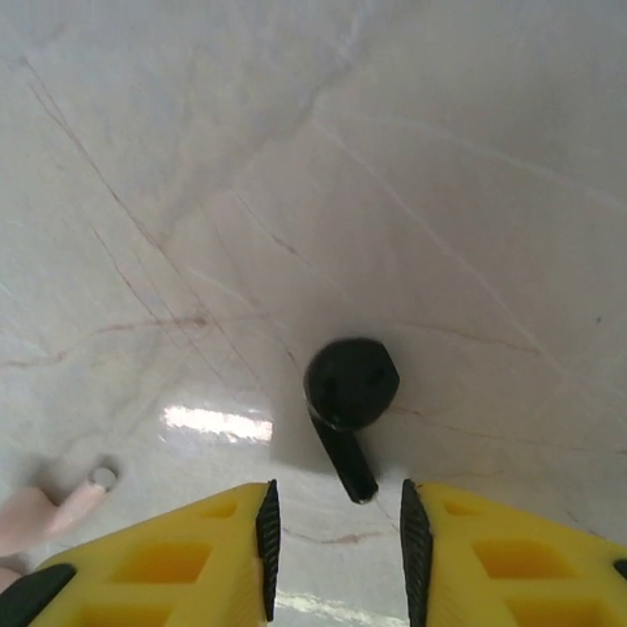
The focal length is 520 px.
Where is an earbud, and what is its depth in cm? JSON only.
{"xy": [28, 519], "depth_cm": 11.5}
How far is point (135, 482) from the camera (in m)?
0.116
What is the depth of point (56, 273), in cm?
10.6
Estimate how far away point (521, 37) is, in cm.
7.5
